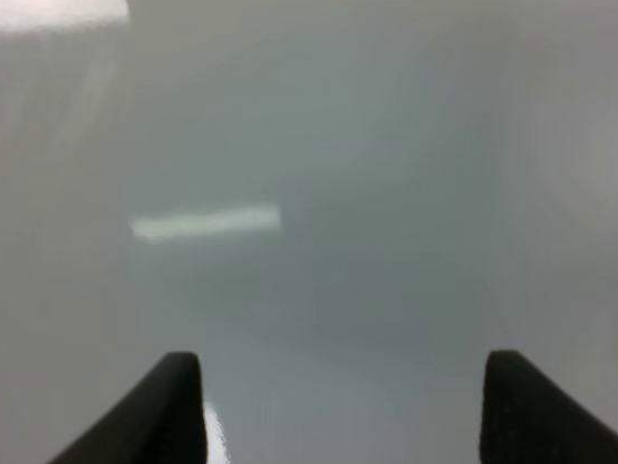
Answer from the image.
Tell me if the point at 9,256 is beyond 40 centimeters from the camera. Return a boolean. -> False
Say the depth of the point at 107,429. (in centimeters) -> 11.2 centimeters
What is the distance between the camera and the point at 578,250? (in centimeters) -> 31.3 centimeters
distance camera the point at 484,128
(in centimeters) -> 29.0 centimeters
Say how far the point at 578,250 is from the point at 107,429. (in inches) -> 10.1 inches
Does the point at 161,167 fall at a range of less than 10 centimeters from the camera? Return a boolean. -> False
